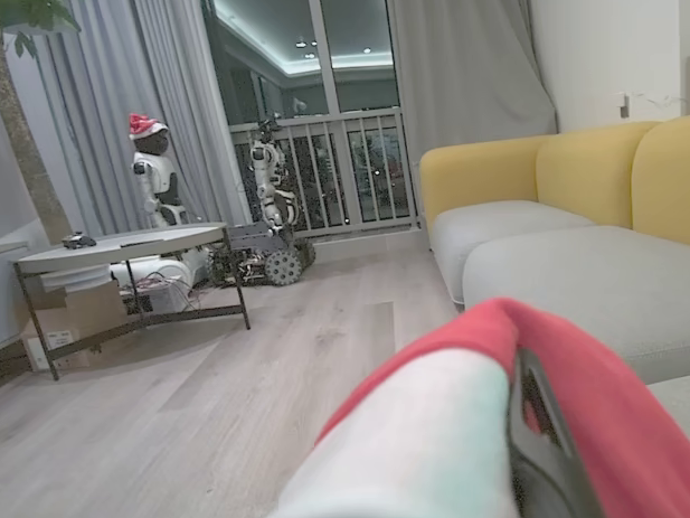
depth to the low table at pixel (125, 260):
2.431 metres
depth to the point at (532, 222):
2.008 metres
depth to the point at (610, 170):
1.902 metres
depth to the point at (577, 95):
3.111 metres
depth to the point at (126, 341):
2.891 metres
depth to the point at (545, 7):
3.490 metres
